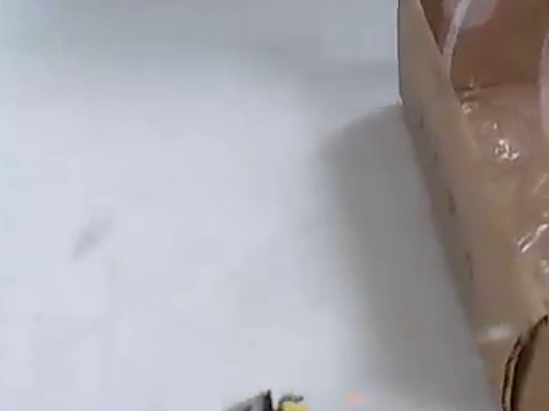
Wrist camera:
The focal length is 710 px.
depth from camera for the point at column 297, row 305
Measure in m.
Close to 0.288 m.
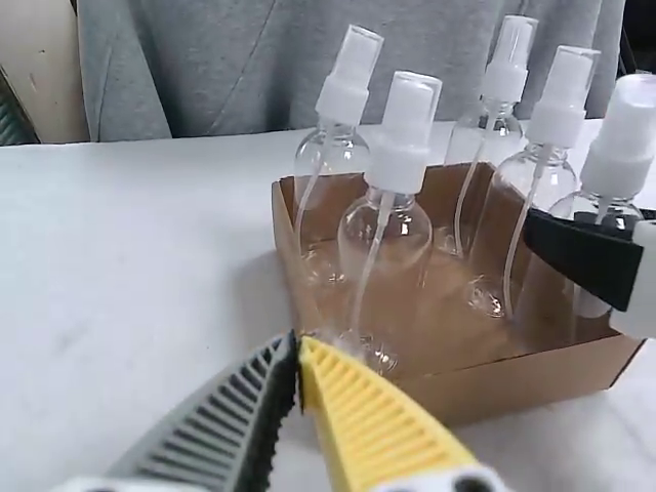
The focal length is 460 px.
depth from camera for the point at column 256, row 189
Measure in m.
Close to 0.469 m.
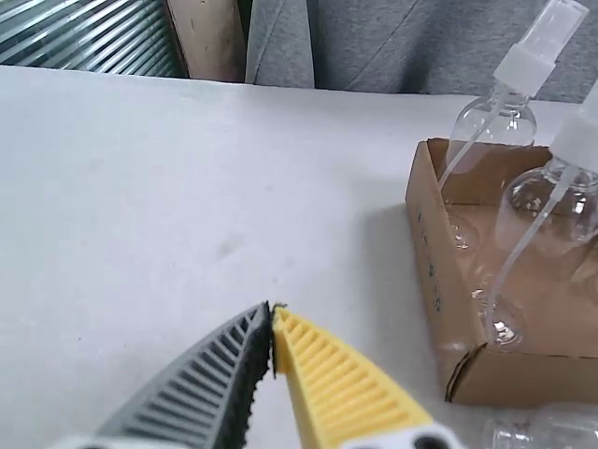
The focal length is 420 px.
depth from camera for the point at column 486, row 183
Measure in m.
Close to 0.355 m.
